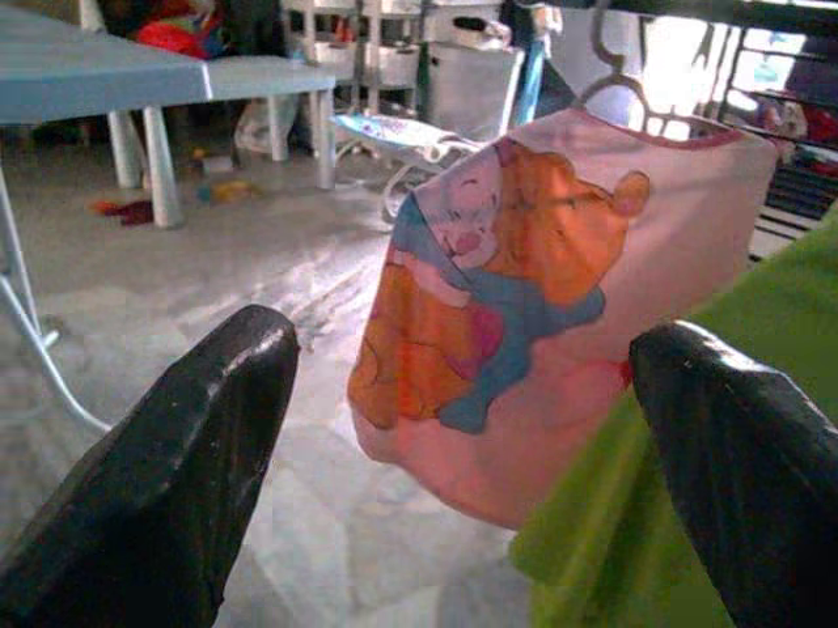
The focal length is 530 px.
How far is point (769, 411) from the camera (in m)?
0.068
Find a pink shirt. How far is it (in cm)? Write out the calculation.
Position in the image: (550, 300)
Endpoints: (378, 459), (658, 137)
Apparent size = sqrt((658 - 378)**2 + (459 - 137)**2) = 427 px
True size ~ 43.7 cm
Distance from the camera = focal length * true size / apparent size = 530 * 43.7 / 427 = 54.2 cm
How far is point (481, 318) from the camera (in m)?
0.527
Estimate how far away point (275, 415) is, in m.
0.090
